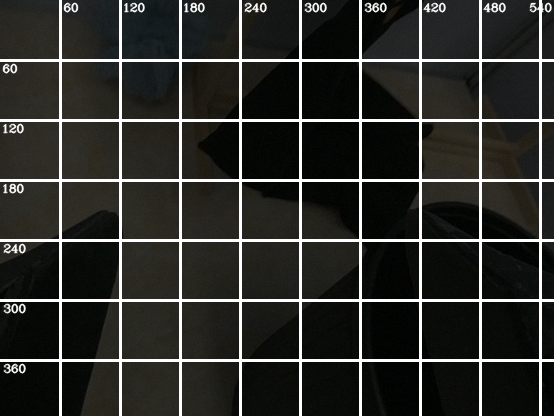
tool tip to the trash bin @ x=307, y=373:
0.239 meters.
